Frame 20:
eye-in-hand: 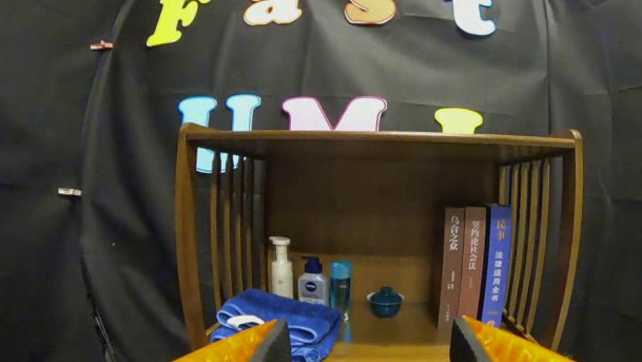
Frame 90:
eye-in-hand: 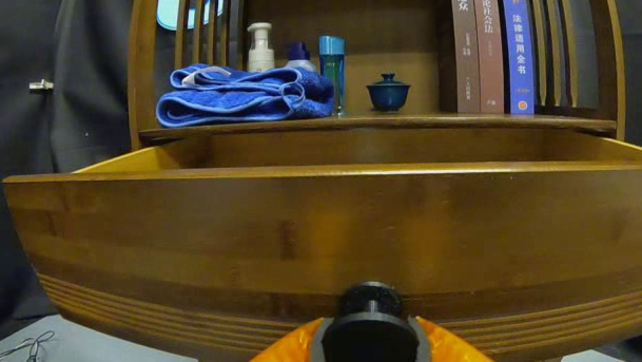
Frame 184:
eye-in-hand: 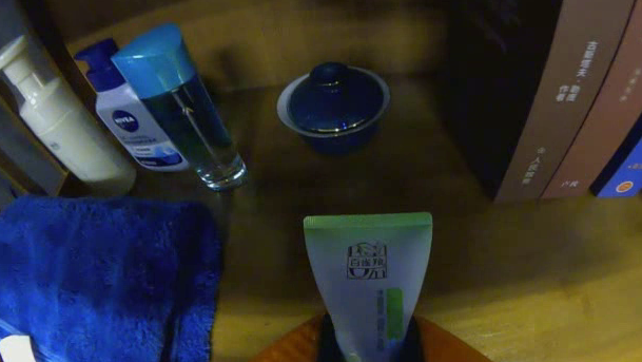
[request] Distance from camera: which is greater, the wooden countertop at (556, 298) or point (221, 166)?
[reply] Point (221, 166).
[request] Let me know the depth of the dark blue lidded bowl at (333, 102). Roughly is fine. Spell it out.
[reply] Eight inches.
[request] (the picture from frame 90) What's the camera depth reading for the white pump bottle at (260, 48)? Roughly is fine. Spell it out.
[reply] Twenty-one inches.
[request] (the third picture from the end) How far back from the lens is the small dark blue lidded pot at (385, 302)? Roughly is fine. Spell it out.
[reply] Twenty-five inches.
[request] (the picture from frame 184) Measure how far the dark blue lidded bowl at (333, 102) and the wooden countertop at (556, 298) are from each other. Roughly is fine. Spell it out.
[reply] Eight inches.
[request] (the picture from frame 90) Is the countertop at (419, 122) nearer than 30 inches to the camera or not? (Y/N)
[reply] Y.
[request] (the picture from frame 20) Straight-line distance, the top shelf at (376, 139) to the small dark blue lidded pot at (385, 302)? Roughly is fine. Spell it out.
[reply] Fifteen inches.
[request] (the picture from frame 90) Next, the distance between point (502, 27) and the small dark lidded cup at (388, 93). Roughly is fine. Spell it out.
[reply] Nine inches.
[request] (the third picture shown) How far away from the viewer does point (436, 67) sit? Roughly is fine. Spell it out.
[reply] Eleven inches.
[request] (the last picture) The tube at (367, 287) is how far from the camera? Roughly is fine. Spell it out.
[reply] Four inches.
